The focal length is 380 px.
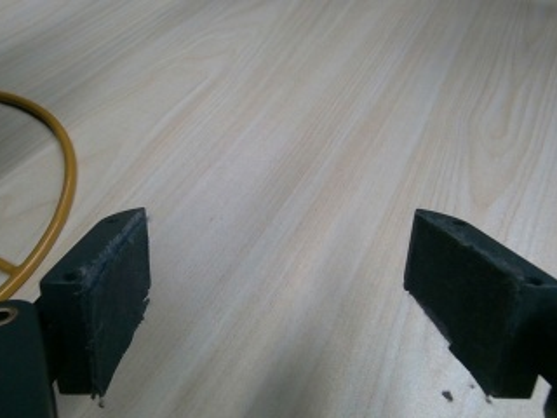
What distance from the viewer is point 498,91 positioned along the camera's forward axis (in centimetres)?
23.6

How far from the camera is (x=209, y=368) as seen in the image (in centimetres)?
13.0

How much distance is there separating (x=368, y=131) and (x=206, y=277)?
4.64 inches

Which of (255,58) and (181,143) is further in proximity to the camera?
(255,58)

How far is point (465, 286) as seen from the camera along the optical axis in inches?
3.33

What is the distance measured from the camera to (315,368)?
0.438 feet

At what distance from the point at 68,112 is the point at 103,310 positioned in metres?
0.172

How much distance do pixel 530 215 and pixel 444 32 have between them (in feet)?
0.507

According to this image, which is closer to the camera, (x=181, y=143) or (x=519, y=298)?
(x=519, y=298)

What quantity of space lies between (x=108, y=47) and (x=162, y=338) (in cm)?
19.5

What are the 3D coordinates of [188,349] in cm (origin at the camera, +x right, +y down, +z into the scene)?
(-3.2, 5.0, 13.3)

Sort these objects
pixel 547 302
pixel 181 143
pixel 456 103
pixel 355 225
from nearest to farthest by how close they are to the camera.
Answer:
pixel 547 302 → pixel 355 225 → pixel 181 143 → pixel 456 103

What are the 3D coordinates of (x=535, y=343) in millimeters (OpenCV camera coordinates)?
(48, 25, 74)

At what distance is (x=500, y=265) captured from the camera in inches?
3.01

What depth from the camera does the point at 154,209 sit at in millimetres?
166

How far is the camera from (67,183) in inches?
6.57

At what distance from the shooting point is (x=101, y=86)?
0.213 meters
